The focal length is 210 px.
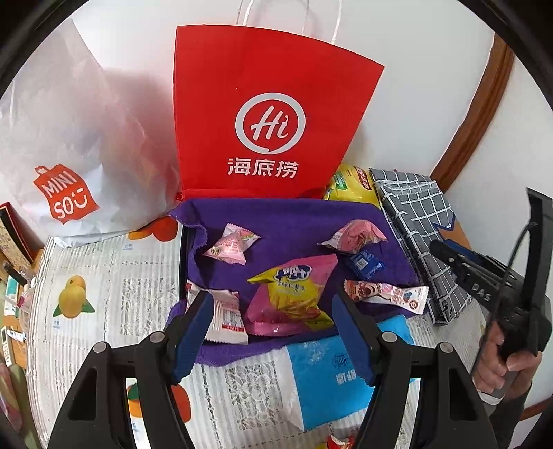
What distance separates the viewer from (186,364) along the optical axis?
0.070m

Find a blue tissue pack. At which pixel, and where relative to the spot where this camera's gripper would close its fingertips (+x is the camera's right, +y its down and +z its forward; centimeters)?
(325,376), offset (4.7, 8.6, 2.6)

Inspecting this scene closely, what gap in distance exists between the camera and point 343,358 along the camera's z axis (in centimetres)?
16.8

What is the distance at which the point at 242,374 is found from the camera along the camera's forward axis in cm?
19.5

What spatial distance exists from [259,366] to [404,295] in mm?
206

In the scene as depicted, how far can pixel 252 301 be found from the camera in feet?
0.765

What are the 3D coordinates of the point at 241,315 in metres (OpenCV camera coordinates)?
(-0.035, 0.085, 0.230)

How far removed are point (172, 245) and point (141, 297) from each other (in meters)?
0.087

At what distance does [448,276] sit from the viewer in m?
0.311

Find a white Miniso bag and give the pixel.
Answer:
[69, 155]

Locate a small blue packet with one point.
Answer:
(365,264)

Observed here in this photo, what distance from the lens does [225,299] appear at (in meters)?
0.223

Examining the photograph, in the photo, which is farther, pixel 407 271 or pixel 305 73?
pixel 407 271

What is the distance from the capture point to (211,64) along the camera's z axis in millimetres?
148

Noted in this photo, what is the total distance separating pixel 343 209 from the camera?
1.151 ft

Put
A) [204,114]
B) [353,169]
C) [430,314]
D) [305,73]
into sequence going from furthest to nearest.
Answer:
[353,169]
[430,314]
[204,114]
[305,73]

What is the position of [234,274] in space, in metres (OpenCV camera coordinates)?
(-0.048, 0.043, 0.266)

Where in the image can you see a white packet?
(224,318)

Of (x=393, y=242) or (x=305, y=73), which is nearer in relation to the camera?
(x=305, y=73)

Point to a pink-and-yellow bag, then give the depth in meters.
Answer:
(293, 293), 0.196 meters

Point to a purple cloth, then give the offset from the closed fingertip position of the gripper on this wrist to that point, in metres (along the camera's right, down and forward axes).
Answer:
(293, 221), offset (0.034, -0.064, 0.203)

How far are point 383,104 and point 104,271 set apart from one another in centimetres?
56.1

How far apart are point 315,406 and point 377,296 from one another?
0.165 metres
